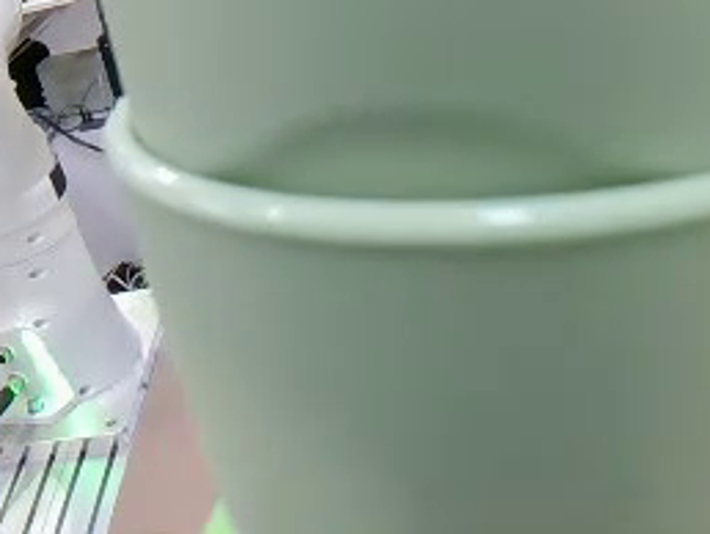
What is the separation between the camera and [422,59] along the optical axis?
0.063 meters

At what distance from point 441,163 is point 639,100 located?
0.046 feet

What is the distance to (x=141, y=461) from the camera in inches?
23.35

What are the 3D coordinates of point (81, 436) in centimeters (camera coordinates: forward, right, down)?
(85.3, -24.4, 15.2)

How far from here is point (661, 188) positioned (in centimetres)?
6.5

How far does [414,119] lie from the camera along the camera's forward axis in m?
0.065

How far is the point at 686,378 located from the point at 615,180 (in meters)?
0.017

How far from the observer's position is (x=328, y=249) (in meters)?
0.069

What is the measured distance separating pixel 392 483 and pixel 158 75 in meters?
0.037

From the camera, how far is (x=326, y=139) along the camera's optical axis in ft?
0.223

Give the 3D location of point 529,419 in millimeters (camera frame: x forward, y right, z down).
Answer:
(72, 13, 11)

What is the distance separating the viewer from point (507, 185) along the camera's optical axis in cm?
6.6

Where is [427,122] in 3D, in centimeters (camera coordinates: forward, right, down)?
(6.5, 0.5, -1.0)

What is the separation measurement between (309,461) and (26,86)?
8.612ft

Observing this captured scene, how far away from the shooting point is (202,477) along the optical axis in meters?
0.571

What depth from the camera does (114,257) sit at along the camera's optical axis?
8.575 feet

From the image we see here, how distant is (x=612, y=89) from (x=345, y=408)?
0.105ft
